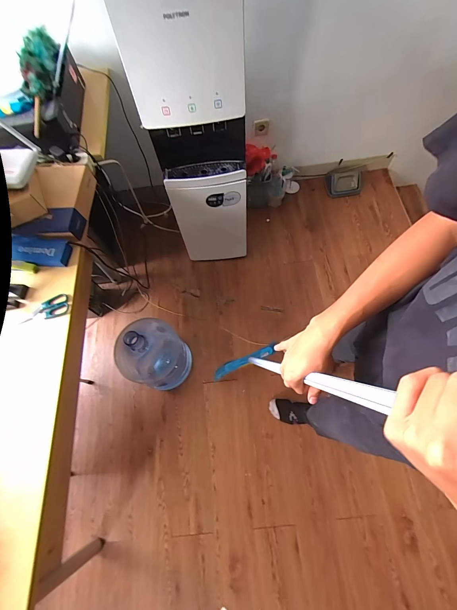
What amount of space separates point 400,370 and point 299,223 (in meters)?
1.450

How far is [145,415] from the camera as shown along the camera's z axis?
1.349 meters

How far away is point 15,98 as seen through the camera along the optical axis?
2.895ft

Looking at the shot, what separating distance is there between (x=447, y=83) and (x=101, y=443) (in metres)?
2.283

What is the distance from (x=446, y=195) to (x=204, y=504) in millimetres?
1345

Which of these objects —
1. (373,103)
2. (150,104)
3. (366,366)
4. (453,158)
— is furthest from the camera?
(373,103)

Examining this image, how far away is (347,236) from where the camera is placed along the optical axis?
1.638 meters

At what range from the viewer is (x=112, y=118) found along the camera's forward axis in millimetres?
1271

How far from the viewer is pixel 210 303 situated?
1552mm

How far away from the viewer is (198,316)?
152.3cm

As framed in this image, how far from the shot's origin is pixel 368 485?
1.165m

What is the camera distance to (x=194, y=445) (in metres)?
1.287

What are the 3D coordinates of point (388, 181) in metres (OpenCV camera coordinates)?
(1.047, -0.808, 1.851)

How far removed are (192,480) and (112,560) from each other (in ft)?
1.351

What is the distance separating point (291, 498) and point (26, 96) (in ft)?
5.727

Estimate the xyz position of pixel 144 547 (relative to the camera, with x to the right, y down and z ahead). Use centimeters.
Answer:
(-33.7, 97.7, 114.1)

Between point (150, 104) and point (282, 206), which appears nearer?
point (150, 104)

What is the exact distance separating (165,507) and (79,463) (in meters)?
0.433

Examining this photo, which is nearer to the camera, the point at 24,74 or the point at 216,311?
the point at 24,74

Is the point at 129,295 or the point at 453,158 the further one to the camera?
the point at 129,295

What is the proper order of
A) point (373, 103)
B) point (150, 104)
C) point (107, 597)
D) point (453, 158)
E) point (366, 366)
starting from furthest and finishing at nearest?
point (373, 103) → point (107, 597) → point (150, 104) → point (366, 366) → point (453, 158)

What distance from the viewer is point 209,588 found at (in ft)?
3.577

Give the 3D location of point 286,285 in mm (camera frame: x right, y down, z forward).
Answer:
(315, -105, 1546)
